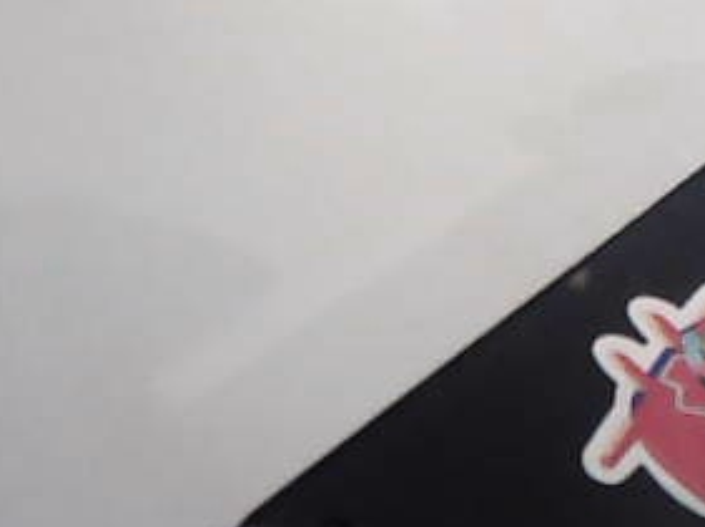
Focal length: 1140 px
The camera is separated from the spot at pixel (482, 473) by 0.14m.
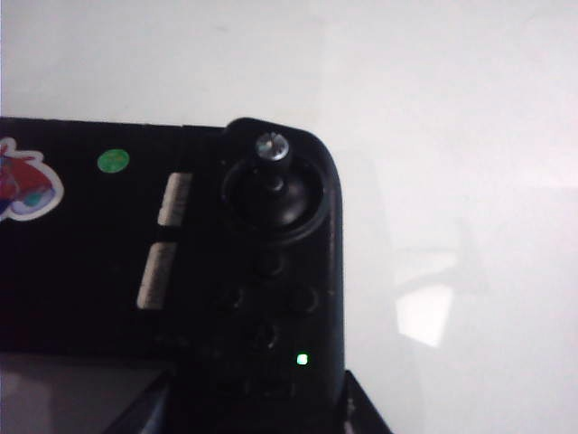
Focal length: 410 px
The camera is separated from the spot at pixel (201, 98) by 0.19m.
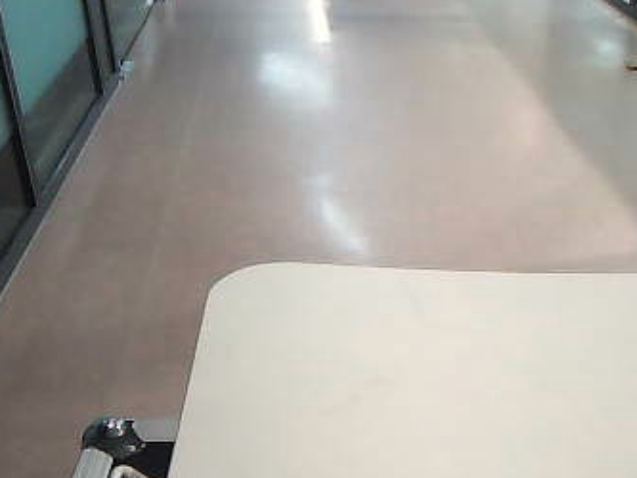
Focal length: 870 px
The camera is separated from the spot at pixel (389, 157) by 2.74m.
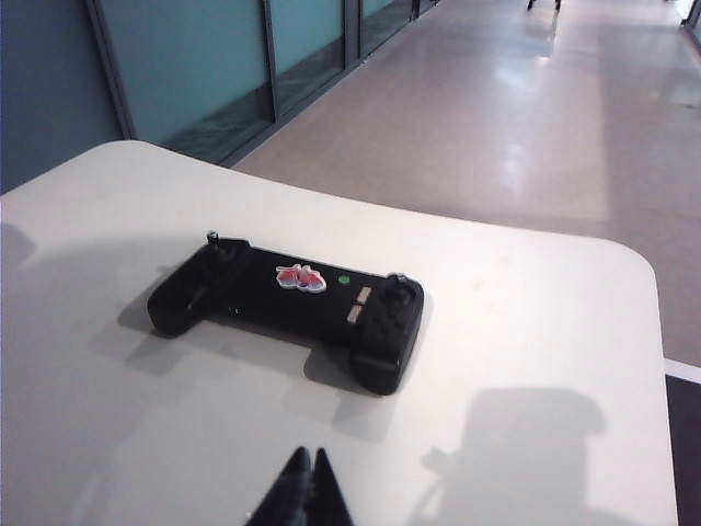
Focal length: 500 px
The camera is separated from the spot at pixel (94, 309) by 0.45m.
